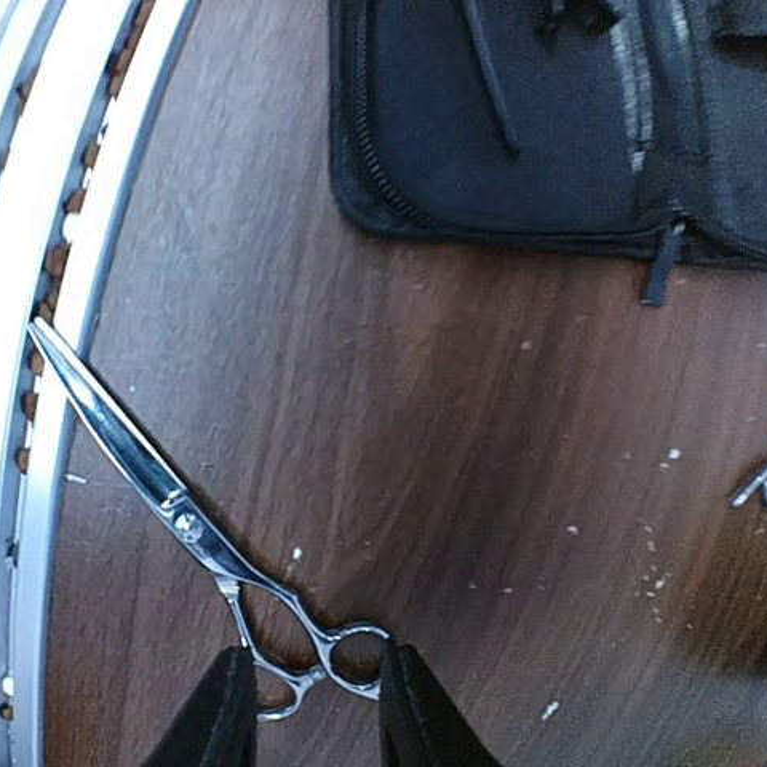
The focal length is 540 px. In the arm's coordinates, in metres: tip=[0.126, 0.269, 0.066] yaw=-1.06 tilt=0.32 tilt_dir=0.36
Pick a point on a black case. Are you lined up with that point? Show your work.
Black case: pixel (659, 115)
Where the gripper would land: (308, 549)
Error right in the image: about 0.110 m
Error up in the image: about 0.129 m
Image right, in the arm's axes = (cos(yaw), sin(yaw)) = (cos(-1.06), sin(-1.06)) = (0.489, -0.872)
Image up, in the arm's axes = (-sin(yaw), cos(yaw)) = (0.872, 0.489)
Move = error right * image right + error up * image up = 0.110 * (0.489, -0.872) + 0.129 * (0.872, 0.489) = (0.166, -0.033) m
New position = tip + move = (0.126, 0.269) + (0.166, -0.033) = (0.292, 0.236) m
Length of the move = sqrt(0.166^2 + (-0.033)^2) = 0.169 m
Lined up (within 0.02 m)? 0.169 >= 0.02, so no
